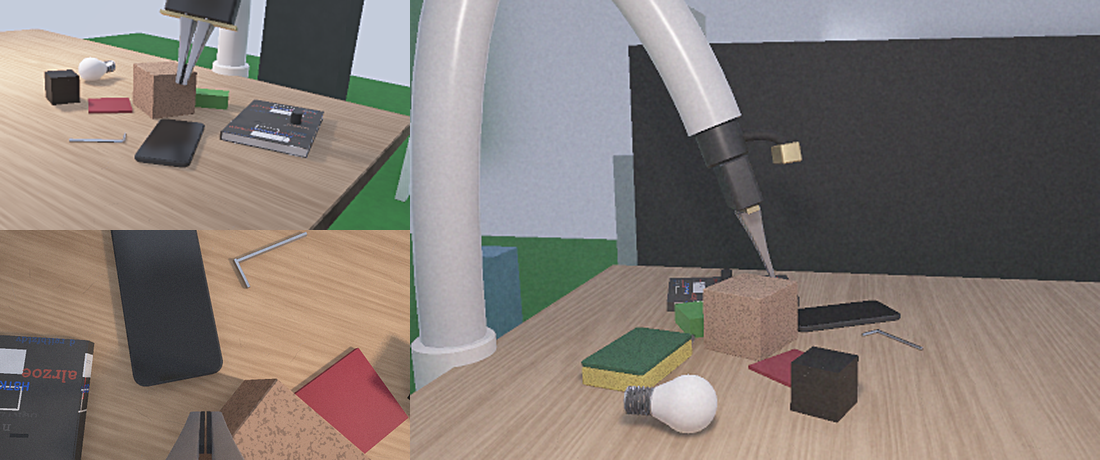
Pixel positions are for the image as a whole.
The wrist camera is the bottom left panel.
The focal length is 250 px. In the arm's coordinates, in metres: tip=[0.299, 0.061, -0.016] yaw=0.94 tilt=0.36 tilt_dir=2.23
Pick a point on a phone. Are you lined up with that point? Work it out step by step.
Phone: at (165, 305)
Going straight down, the gripper lands at: (199, 405)
Error right in the picture ≈ -0.027 m
Error up in the picture ≈ 0.082 m
Picture right, in the arm's axes = (cos(yaw), sin(yaw)) = (cos(0.94), sin(0.94)) = (0.590, 0.808)
Picture up, in the arm's axes = (-sin(yaw), cos(yaw)) = (-0.808, 0.590)
Move = error right × picture right + error up × picture up = -0.027 × (0.590, 0.808) + 0.082 × (-0.808, 0.590) = (-0.082, 0.027) m
Goal = tip + move = (0.299, 0.061) + (-0.082, 0.027) = (0.217, 0.088) m
Distance to move = √((-0.082)² + 0.027²) = 0.086 m
Lined up (within 0.02 m)? 0.086 ≥ 0.02, so no
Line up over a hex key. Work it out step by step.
Hex key: at (261, 252)
Going straight down, the gripper lands at: (199, 405)
Error right in the picture ≈ 0.056 m
Error up in the picture ≈ 0.135 m
Picture right, in the arm's axes = (cos(yaw), sin(yaw)) = (cos(0.94), sin(0.94)) = (0.590, 0.808)
Picture up, in the arm's axes = (-sin(yaw), cos(yaw)) = (-0.808, 0.590)
Move = error right × picture right + error up × picture up = 0.056 × (0.590, 0.808) + 0.135 × (-0.808, 0.590) = (-0.076, 0.125) m
Goal = tip + move = (0.299, 0.061) + (-0.076, 0.125) = (0.223, 0.186) m
Distance to move = √((-0.076)² + 0.125²) = 0.146 m
Already lined up (within 0.02 m)? 0.146 ≥ 0.02, so no
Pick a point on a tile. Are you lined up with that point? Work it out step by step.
Tile: at (354, 400)
Going straight down, the gripper lands at: (199, 405)
Error right in the picture ≈ 0.133 m
Error up in the picture ≈ 0.003 m
Picture right, in the arm's axes = (cos(yaw), sin(yaw)) = (cos(0.94), sin(0.94)) = (0.590, 0.808)
Picture up, in the arm's axes = (-sin(yaw), cos(yaw)) = (-0.808, 0.590)
Move = error right × picture right + error up × picture up = 0.133 × (0.590, 0.808) + 0.003 × (-0.808, 0.590) = (0.076, 0.109) m
Goal = tip + move = (0.299, 0.061) + (0.076, 0.109) = (0.375, 0.170) m
Distance to move = √(0.076² + 0.109²) = 0.133 m
Lined up (within 0.02 m)? 0.133 ≥ 0.02, so no
